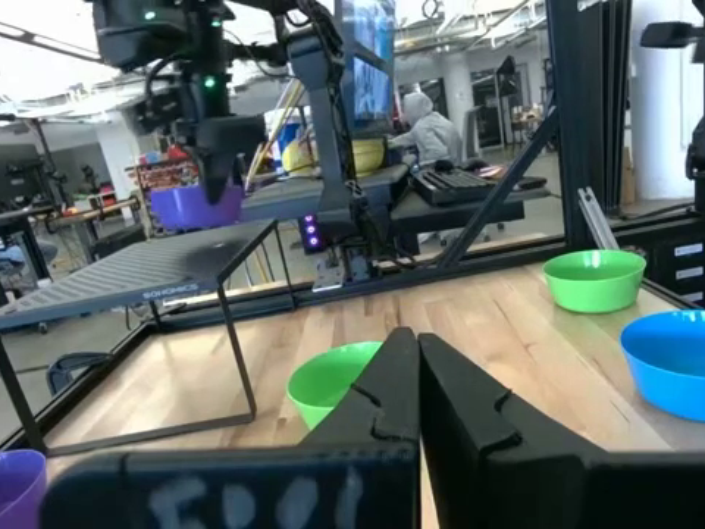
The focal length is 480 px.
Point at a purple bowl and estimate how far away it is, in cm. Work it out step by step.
Pixel: (191, 202)
Endpoints: (152, 209), (241, 203)
Size in pixels = sqrt((241 - 152)^2 + (209 - 203)^2) = 89 px
Actual size ≈ 10.5 cm
Distance from the camera = focal length * actual size / size in pixels = 480 * 10.5 / 89 = 56.6 cm
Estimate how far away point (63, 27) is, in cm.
385.6
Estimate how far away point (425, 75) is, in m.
3.823
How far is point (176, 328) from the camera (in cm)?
77.1
